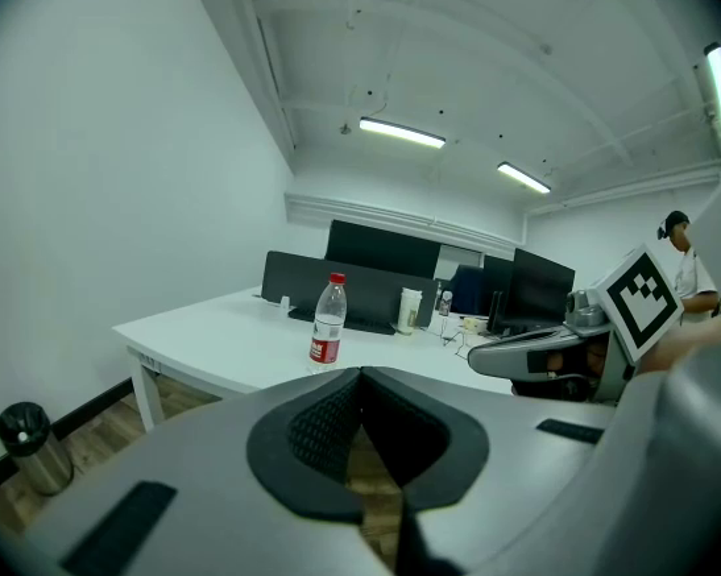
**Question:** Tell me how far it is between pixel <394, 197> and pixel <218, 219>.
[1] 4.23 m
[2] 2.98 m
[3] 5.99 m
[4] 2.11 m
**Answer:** [2] 2.98 m

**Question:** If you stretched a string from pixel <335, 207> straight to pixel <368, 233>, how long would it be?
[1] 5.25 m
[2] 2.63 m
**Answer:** [2] 2.63 m

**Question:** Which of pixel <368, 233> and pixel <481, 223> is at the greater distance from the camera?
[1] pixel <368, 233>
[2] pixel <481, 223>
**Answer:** [2] pixel <481, 223>

